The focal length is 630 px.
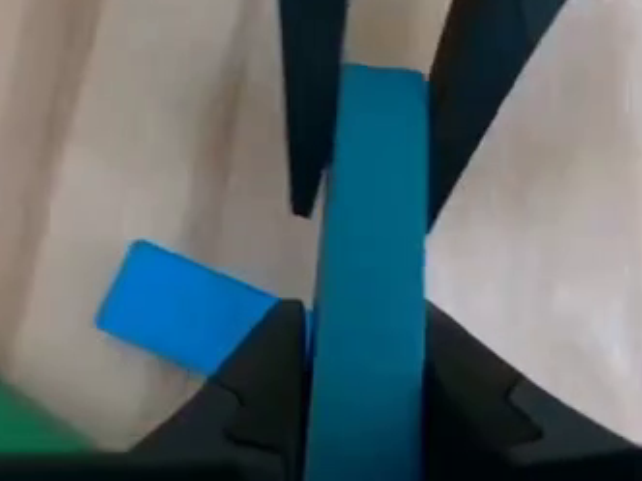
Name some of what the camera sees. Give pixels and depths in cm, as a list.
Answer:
- light blue block (178, 308): 15.1 cm

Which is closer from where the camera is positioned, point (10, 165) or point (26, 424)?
point (26, 424)

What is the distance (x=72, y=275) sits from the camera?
165 millimetres

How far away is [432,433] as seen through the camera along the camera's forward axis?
0.250ft

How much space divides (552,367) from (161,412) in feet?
0.335

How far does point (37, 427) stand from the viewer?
0.472 feet

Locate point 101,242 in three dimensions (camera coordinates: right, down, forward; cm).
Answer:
(-6.0, 0.1, 16.8)

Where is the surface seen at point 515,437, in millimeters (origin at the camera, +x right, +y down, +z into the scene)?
(19, 19, 63)

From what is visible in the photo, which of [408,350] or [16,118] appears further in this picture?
[16,118]

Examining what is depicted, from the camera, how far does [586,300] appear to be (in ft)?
0.569

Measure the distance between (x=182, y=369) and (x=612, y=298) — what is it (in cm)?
11.6

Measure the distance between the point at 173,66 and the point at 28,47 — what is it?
0.044 m

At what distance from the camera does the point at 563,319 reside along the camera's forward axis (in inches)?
6.77

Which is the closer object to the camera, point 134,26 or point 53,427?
point 53,427

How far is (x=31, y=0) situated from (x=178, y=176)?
7.4 centimetres

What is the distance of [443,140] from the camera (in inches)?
4.44

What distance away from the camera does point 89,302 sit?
0.164 metres

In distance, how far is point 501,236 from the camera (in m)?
0.176
